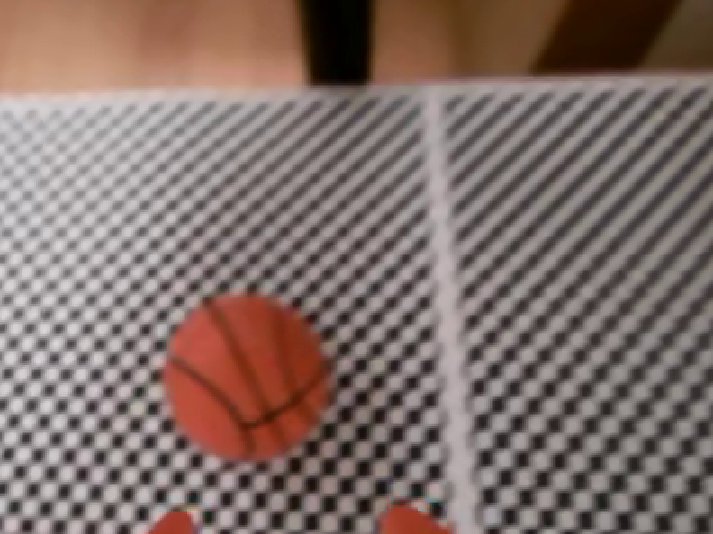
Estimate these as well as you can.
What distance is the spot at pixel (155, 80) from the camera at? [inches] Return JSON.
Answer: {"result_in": 41}
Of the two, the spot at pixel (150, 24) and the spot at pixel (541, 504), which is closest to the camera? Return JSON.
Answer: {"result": "spot at pixel (541, 504)"}
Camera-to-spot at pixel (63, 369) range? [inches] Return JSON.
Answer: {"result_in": 10}
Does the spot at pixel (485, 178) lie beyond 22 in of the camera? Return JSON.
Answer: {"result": false}
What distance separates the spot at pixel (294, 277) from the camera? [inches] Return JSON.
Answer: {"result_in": 10}
